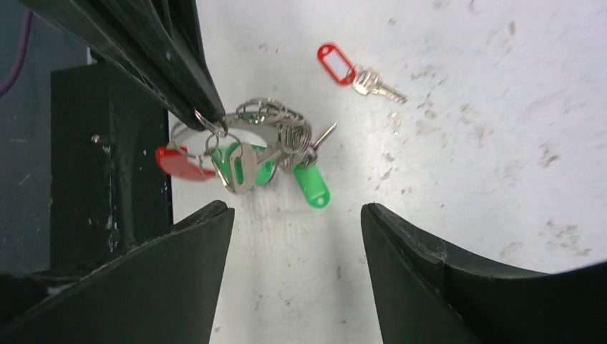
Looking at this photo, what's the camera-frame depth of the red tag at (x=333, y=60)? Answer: Roughly 30.6 cm.
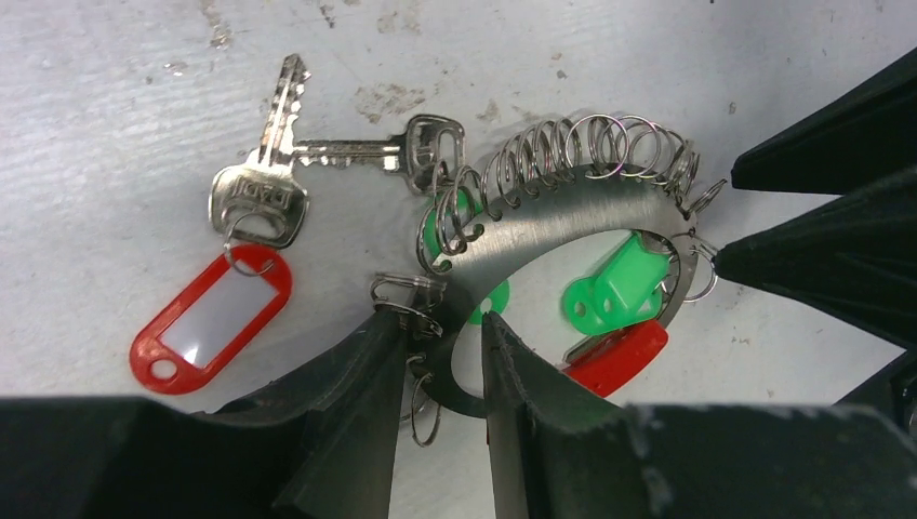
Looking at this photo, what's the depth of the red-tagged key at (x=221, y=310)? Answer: Roughly 12.9 cm.
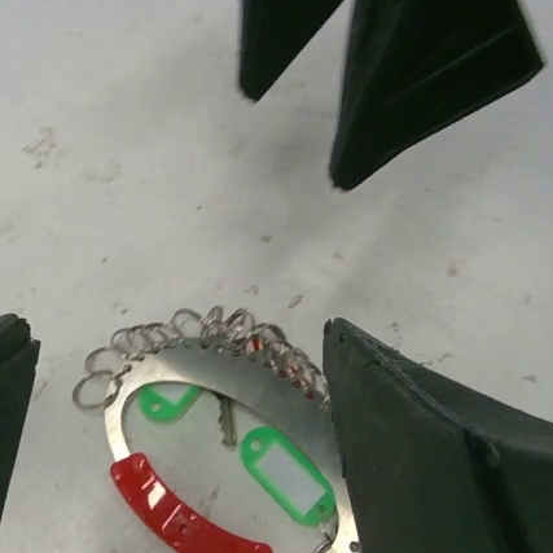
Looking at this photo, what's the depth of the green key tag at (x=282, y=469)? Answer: Roughly 25.4 cm.
